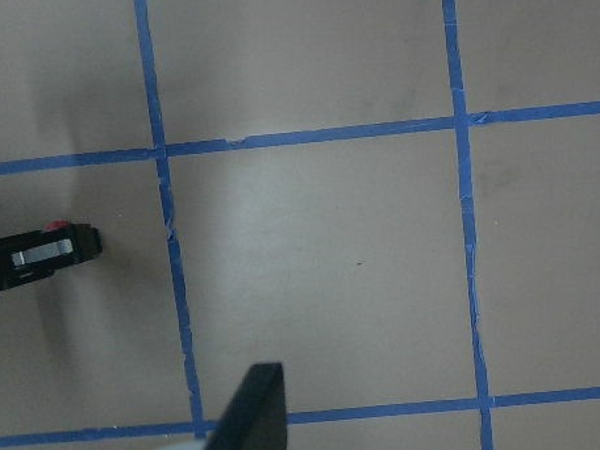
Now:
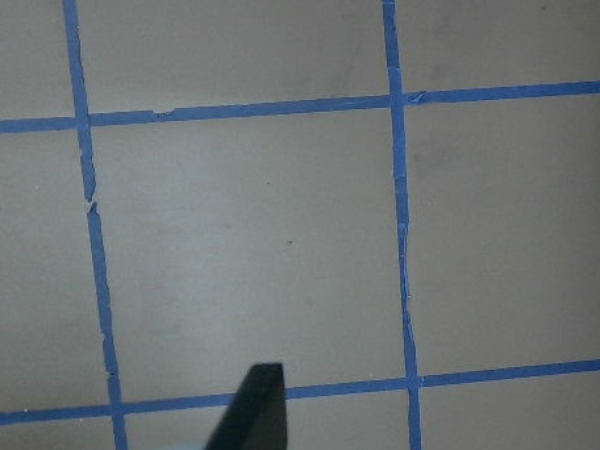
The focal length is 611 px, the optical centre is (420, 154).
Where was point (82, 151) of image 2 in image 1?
[160, 180]
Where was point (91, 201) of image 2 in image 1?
[170, 228]
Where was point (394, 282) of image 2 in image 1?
[463, 302]
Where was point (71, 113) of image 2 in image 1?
[150, 144]
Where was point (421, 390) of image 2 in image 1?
[493, 410]
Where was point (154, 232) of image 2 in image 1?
[230, 256]
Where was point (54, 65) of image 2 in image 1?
[133, 98]
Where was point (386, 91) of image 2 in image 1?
[450, 112]
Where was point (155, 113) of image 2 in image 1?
[228, 142]
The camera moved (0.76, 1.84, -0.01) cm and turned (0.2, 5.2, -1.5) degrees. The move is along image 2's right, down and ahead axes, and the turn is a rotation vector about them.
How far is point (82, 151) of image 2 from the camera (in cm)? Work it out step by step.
Same point in image 1: (160, 180)
Lens distortion: small
With the camera's turn undone = (160, 180) rotated by (-0.2, -5.2, 1.5) degrees = (91, 175)
Disparity in y = 175 - 151 = 24 px
Pixels from centre = 175 - 154 = 21 px
Depth = (focal length × move down - pixels from centre × move ahead) / disparity = (611 × 1.84 - 21 × (-0.01)) / 24 = (1124.24 - (-0.21)) / 24 = 1124.45 / 24 = 46.9 cm
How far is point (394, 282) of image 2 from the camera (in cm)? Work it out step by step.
Same point in image 1: (463, 302)
Lens distortion: small
With the camera's turn undone = (463, 302) rotated by (-0.2, -5.2, 1.5) degrees = (404, 304)
Disparity in y = 304 - 282 = 22 px
Pixels from centre = 304 - 154 = 150 px
Depth = (focal length × move down - pixels from centre × move ahead) / disparity = (611 × 1.84 - 150 × (-0.01)) / 22 = (1124.24 - (-1.5)) / 22 = 1125.74 / 22 = 51.2 cm
